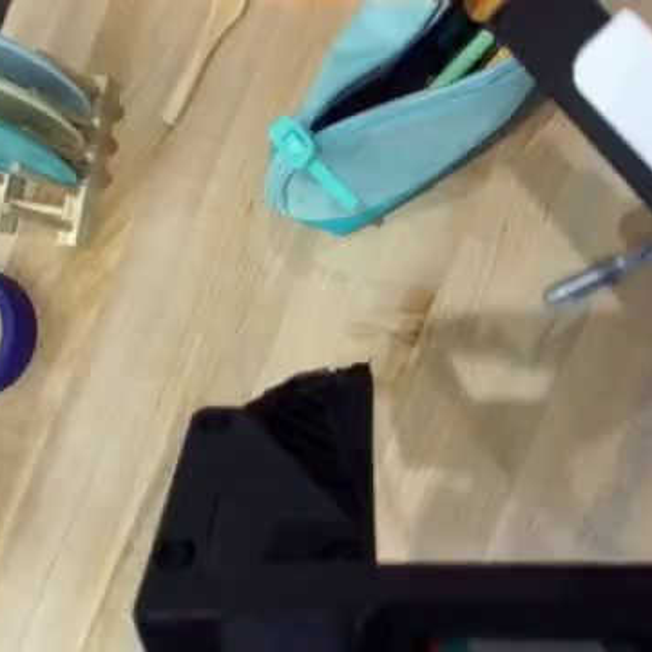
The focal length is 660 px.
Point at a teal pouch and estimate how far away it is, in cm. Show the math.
Location: (383, 133)
Endpoints: (322, 66), (440, 176)
Apparent size = √((440 - 322)² + (176 - 66)²) = 161 px
Real size ≈ 9.4 cm
Depth = focal length · real size / apparent size = 660 · 9.4 / 161 = 38.5 cm
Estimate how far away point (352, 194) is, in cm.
37.8
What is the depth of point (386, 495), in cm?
42.5
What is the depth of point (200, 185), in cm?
47.1
